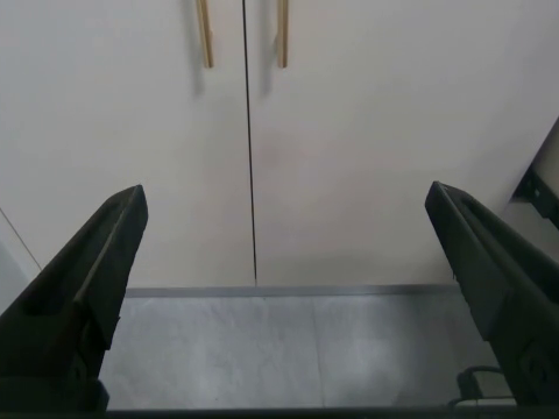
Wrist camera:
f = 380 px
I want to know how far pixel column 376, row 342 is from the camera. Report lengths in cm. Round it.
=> Close to 78 centimeters.
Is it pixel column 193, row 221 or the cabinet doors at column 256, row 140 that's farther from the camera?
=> It would be pixel column 193, row 221.
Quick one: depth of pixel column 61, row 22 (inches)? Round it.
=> Somewhere near 15 inches.
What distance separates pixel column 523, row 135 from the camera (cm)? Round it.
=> 53 centimeters, roughly.
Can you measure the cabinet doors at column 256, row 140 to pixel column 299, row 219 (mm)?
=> ~168 millimeters
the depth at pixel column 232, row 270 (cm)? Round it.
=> Its depth is about 71 centimeters.
